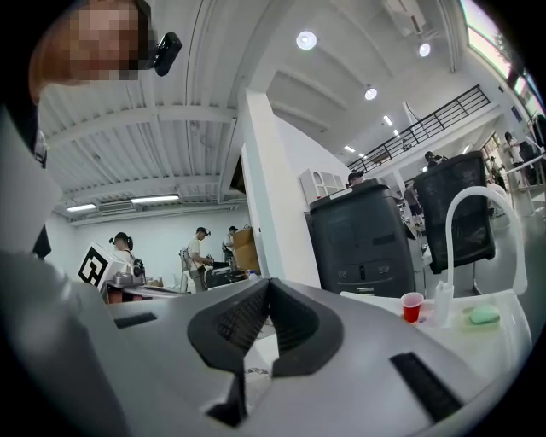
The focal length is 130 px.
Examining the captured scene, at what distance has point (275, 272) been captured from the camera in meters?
0.750

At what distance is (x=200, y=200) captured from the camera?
384.7cm

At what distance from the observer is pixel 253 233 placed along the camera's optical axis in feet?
5.537

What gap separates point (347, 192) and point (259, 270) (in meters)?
1.511

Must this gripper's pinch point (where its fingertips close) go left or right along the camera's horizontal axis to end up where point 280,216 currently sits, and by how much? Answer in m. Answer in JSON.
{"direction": "right", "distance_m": 0.049}

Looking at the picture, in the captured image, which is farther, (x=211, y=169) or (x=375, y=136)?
(x=375, y=136)

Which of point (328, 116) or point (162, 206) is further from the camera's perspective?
point (328, 116)

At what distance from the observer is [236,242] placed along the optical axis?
5.672 feet

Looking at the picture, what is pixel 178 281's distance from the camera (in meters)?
3.080

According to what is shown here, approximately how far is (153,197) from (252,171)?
314.5 cm

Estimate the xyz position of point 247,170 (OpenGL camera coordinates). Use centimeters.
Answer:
(-37.7, 69.0, -185.4)

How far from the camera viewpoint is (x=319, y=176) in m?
2.200

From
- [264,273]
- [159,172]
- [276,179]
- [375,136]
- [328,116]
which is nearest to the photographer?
[276,179]

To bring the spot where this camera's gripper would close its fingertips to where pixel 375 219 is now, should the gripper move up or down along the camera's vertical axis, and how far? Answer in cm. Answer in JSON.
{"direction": "up", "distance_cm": 3.4}

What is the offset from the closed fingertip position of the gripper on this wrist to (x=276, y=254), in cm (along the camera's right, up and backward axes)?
(2.9, -16.6, -60.6)

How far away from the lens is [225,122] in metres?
1.453

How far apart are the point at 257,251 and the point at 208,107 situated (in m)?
2.022

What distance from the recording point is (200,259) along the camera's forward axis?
206.4 cm

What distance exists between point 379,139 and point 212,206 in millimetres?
7007

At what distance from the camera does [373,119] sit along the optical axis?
3631 millimetres

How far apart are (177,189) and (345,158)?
6.859 meters

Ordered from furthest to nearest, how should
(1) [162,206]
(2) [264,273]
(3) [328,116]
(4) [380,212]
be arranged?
(3) [328,116] → (1) [162,206] → (2) [264,273] → (4) [380,212]

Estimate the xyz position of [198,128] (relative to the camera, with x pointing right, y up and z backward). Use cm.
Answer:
(-114.6, 135.0, -159.1)

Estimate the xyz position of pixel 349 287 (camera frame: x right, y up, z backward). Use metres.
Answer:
(0.452, -0.421, -0.642)

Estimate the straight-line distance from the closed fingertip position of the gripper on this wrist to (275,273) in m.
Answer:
0.711

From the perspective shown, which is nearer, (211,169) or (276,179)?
(276,179)

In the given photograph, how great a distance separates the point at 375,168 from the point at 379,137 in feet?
4.744
